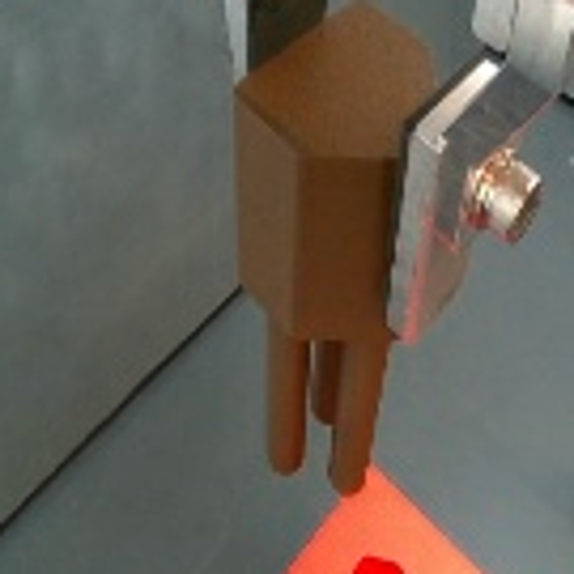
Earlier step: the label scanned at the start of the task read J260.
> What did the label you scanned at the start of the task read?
It read J260
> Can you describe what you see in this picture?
A brown, faceted block with three rounded rods pointing down is held beside a metal gripper part, above a grey surface with a bright orange-red patch at the bottom.
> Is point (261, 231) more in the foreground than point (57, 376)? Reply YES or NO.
YES
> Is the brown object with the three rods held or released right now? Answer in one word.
Held
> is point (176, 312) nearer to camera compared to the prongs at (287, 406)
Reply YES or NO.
NO
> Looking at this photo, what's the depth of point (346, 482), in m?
0.197
